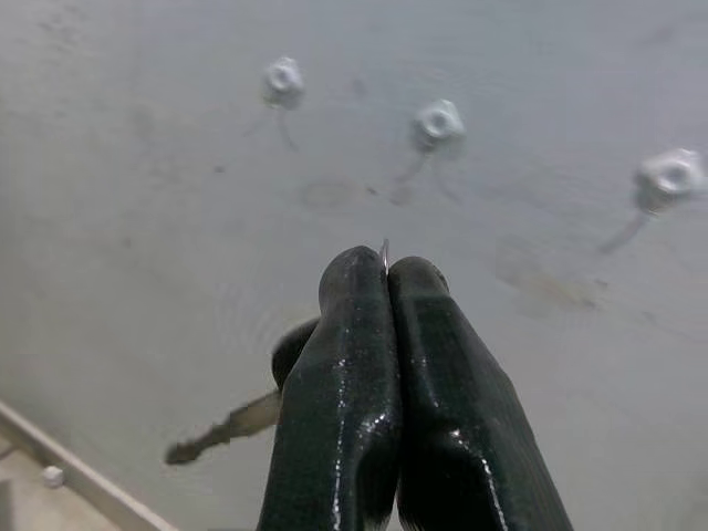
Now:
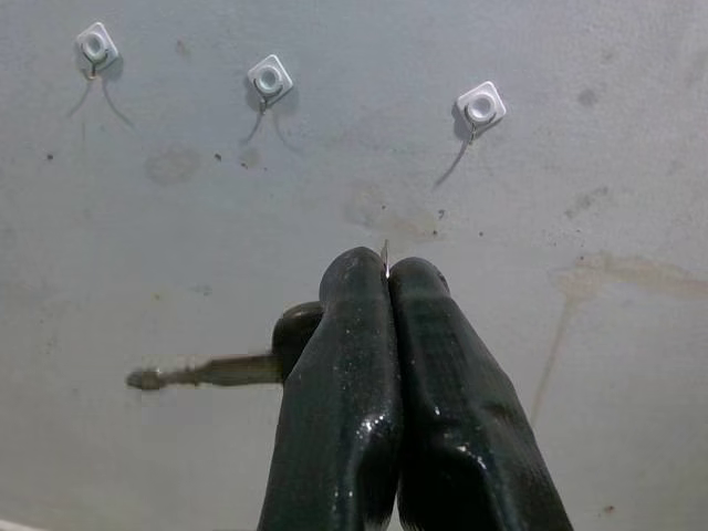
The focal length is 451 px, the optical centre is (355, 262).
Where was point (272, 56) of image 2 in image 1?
[446, 102]
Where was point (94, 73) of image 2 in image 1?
[275, 102]
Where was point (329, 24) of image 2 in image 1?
[511, 76]
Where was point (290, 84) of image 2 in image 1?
[461, 131]
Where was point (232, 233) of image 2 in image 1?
hidden
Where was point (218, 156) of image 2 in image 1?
[372, 190]
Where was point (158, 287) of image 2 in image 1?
[289, 304]
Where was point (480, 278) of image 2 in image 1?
[636, 363]
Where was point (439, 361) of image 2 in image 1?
on the gripper
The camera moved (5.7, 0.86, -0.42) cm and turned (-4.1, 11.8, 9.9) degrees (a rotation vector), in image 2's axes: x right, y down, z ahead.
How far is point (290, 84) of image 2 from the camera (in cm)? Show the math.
In image 1: (461, 131)
Lens distortion: small
Corrected for the turn = (461, 131) rotated by (4.1, -11.8, -9.9) degrees = (341, 90)
Shift in x = 341 − 290 = 51 px
Pixels from centre = 341 − 355 = -14 px
Depth = (focal length × move right − pixels from centre × move ahead) / shift = (451 × 5.7 − (-14) × (-0.42)) / 51 = (2570.7 − 5.88) / 51 = 2564.82 / 51 = 50.3 cm
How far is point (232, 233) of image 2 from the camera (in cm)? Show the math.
In image 1: hidden, so can't triangulate
Depth by eye ≈ 58.5 cm
